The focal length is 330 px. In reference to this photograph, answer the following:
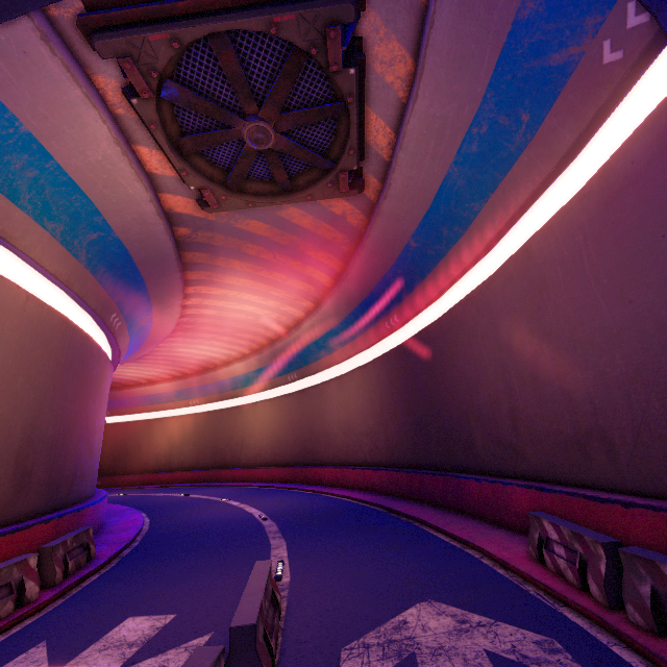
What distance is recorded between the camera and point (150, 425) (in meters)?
41.4

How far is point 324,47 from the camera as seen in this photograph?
7199 millimetres

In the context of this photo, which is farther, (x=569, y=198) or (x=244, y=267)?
(x=244, y=267)

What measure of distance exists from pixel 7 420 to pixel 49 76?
336 inches

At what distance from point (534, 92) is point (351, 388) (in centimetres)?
1857

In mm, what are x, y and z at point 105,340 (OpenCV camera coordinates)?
(-11298, 336, 16547)

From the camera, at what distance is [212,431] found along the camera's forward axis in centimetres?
3744

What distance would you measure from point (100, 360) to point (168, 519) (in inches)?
329

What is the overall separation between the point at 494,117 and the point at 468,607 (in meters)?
10.5

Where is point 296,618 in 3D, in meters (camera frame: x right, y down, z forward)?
(-0.64, 4.94, 5.78)

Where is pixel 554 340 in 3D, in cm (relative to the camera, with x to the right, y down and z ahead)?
(560, 17, 843)

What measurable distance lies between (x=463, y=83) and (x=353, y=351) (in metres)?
16.4

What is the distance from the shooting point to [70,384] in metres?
12.0

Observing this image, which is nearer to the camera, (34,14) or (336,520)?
(34,14)

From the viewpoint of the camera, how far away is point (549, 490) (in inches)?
318

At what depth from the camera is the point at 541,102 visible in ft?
24.0

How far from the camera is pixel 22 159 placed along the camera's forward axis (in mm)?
8281

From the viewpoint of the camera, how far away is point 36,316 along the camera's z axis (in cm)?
1014

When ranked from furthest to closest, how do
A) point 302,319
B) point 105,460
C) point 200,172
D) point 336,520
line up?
point 105,460 → point 302,319 → point 336,520 → point 200,172

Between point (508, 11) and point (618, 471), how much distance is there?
943 centimetres

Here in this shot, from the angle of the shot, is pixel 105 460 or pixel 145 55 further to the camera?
pixel 105 460

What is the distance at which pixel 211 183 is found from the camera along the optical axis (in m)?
10.8

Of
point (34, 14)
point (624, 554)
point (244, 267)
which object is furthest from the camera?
point (244, 267)
